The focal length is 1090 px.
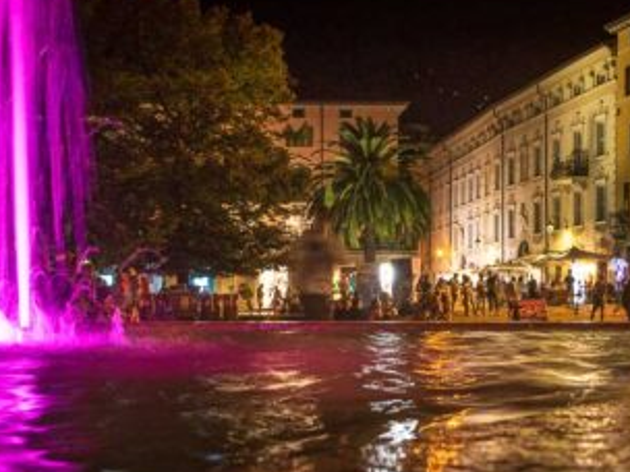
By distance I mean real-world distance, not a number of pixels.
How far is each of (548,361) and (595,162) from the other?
47104 millimetres

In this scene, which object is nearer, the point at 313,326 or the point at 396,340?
the point at 396,340

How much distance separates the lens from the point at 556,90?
69165 millimetres

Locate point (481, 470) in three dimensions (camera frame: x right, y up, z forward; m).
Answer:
(1.05, -1.48, 6.76)

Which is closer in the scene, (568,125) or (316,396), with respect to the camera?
(316,396)

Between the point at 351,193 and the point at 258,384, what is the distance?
61.8 meters

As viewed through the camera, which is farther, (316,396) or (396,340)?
(396,340)

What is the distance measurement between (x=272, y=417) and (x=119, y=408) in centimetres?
176

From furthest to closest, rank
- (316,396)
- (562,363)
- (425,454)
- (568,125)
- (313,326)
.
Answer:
(568,125), (313,326), (562,363), (316,396), (425,454)

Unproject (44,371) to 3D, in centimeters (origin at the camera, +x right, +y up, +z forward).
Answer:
(-382, -193, 1566)

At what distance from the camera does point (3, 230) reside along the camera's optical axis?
29.5 metres

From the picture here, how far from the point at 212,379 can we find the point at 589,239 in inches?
2060

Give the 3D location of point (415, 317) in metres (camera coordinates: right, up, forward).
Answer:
(3.76, -3.06, 40.33)

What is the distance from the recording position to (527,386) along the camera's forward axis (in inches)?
510

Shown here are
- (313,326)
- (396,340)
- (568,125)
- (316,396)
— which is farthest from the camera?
(568,125)

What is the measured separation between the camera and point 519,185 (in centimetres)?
7603

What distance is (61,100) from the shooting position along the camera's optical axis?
1379 inches

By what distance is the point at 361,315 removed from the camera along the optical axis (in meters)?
39.4

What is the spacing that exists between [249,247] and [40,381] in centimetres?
2716

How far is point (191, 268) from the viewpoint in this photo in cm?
4167

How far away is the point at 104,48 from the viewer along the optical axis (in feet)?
123

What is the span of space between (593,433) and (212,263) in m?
33.1

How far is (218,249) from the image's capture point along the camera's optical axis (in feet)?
132
